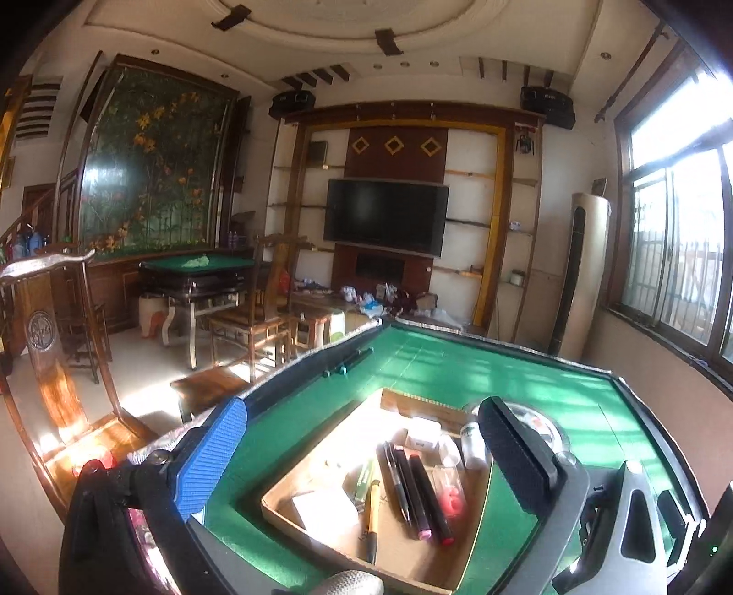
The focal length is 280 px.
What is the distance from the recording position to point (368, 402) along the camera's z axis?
41.7 cm

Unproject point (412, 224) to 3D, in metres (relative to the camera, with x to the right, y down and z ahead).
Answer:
(0.474, -0.850, 2.489)

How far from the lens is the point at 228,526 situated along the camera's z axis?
0.21 metres

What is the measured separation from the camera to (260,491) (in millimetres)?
264

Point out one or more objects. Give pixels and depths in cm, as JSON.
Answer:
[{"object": "white card", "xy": [325, 510], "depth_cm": 23.7}, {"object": "green pen", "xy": [364, 476], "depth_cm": 30.6}, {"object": "white box", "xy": [423, 435], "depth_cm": 37.1}, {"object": "shallow cardboard tray", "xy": [414, 404], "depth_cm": 44.8}, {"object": "yellow pen", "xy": [374, 517], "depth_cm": 24.8}]

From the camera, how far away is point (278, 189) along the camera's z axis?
298.7cm

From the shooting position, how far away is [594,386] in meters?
0.59

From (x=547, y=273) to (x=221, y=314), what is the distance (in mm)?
2539

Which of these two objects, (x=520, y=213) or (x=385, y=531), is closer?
(x=385, y=531)

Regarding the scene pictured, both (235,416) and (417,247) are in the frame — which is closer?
(235,416)

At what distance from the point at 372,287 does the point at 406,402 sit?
2.48 metres

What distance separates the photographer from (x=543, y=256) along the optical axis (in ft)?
6.65

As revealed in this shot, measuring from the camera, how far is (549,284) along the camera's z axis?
2039 millimetres

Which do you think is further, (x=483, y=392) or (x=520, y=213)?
(x=520, y=213)

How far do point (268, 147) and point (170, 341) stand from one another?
102.18 inches

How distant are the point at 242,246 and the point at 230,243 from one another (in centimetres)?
17.5

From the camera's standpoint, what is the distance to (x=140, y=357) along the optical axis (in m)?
1.70

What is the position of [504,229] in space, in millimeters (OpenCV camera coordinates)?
(1266, -776, 2185)
